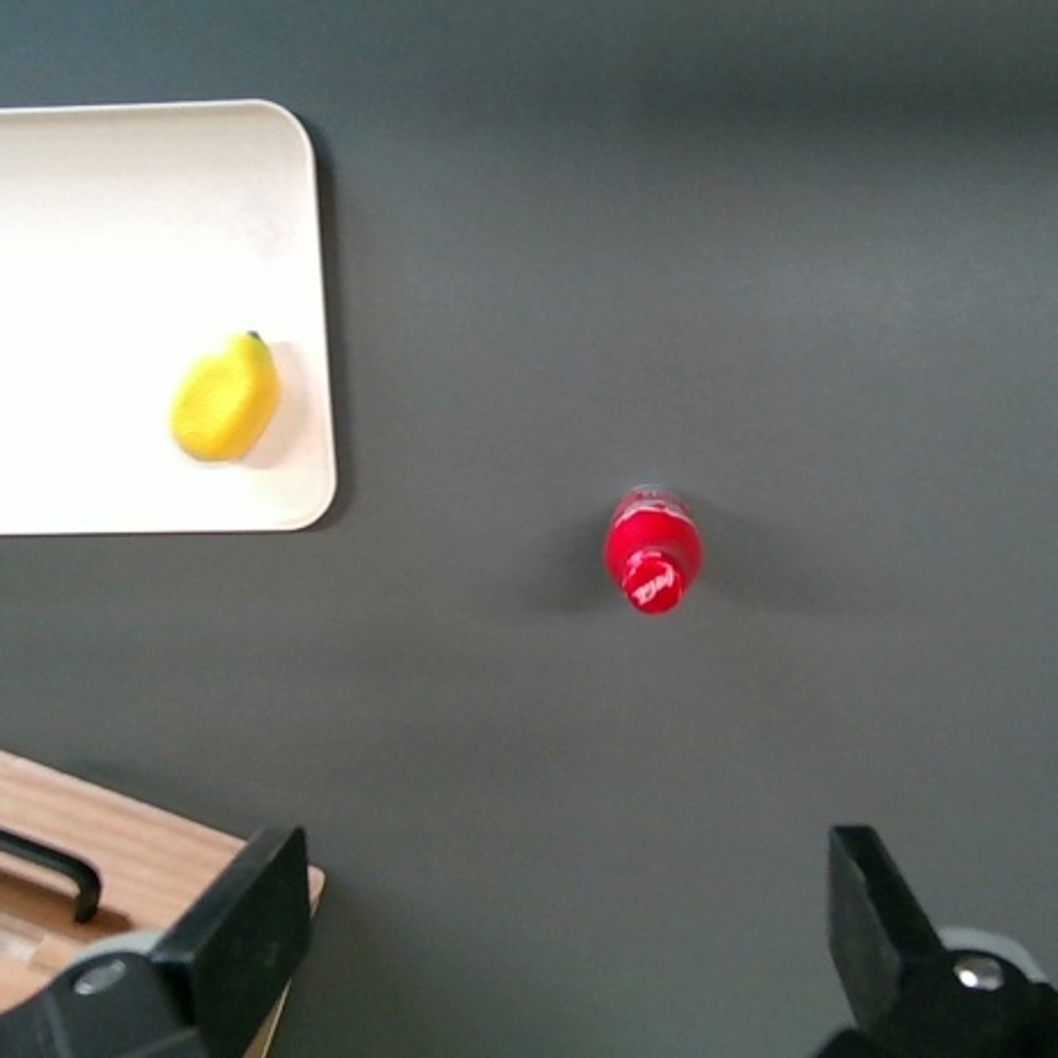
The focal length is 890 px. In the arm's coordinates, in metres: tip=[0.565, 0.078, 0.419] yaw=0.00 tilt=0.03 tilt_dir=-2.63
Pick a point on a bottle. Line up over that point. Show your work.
Bottle: at (652, 547)
Spot straight below the gripper: (615, 562)
Error right in the image ~ 0.019 m
Error up in the image ~ 0.010 m
Image right, in the arm's axes = (cos(yaw), sin(yaw)) = (cos(0.00), sin(0.00)) = (1.000, 0.000)
Image up, in the arm's axes = (-sin(yaw), cos(yaw)) = (0.000, 1.000)
Move = error right * image right + error up * image up = 0.019 * (1.000, 0.000) + 0.010 * (0.000, 1.000) = (0.019, 0.010) m
Goal = tip + move = (0.565, 0.078) + (0.019, 0.010) = (0.584, 0.088) m
Length of the move = sqrt(0.019**2 + 0.010**2) = 0.021 m
Lined up to begin with (within 0.02 m)? 0.021 >= 0.02, so no
